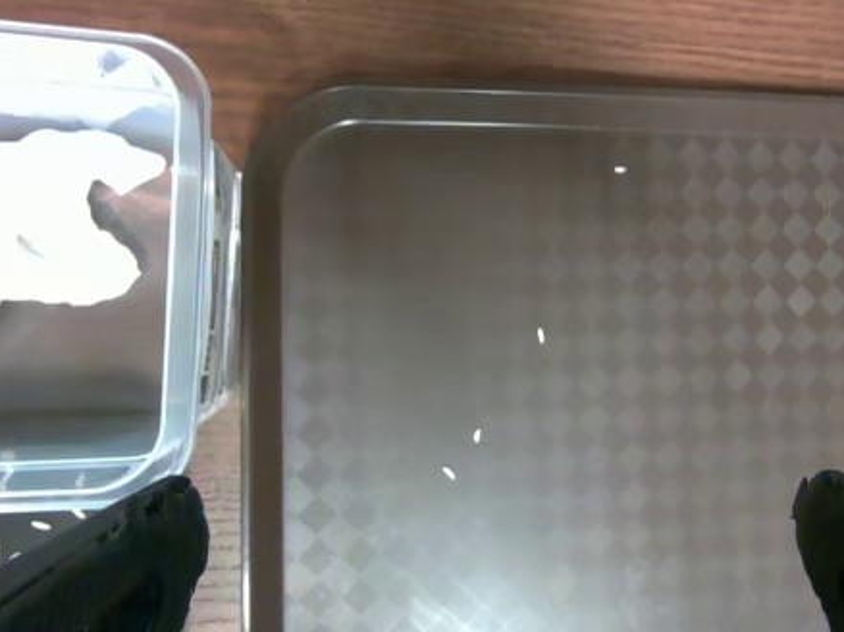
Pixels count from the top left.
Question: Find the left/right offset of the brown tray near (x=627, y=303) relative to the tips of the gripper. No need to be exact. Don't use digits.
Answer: Right: six centimetres.

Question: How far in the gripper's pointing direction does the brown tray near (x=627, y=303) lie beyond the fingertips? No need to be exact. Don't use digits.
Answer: Nineteen centimetres.

